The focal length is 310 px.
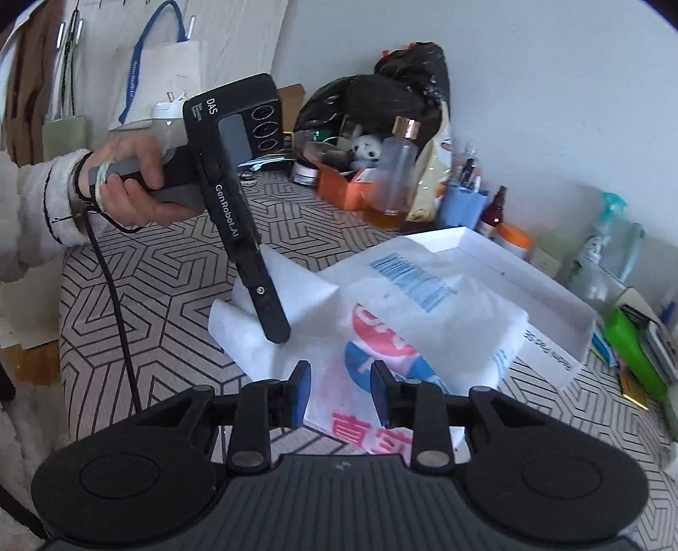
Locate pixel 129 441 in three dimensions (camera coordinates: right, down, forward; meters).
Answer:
(-0.047, 0.033, 0.053)

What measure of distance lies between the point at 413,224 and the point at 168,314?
1.307 feet

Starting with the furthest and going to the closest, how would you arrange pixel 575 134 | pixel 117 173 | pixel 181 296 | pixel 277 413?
pixel 575 134 > pixel 181 296 > pixel 117 173 > pixel 277 413

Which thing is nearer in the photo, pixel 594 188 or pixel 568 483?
pixel 568 483

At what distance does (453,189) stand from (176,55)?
86.3 centimetres

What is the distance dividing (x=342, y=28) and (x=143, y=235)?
0.81 meters

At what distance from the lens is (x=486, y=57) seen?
0.45m

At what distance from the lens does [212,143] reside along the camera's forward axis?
6.64 inches

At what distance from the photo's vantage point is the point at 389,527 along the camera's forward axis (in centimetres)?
3.7

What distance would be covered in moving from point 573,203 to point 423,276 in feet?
1.25

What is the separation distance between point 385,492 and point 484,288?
0.30 meters

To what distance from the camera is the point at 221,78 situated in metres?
0.85

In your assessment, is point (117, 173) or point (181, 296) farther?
point (181, 296)

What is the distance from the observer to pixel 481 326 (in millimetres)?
268

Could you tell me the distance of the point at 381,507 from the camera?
0.04 m

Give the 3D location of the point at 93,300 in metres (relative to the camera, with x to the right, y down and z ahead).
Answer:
(-0.235, 0.007, 0.235)

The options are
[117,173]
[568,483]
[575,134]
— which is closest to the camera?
[568,483]

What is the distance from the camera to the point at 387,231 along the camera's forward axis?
0.50 m

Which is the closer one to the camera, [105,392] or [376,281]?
[105,392]

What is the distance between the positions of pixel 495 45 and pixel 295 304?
643mm

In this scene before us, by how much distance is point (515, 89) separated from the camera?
1.454 feet

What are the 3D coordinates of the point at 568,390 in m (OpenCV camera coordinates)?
(0.247, 0.107, 0.267)

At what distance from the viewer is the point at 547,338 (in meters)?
0.27
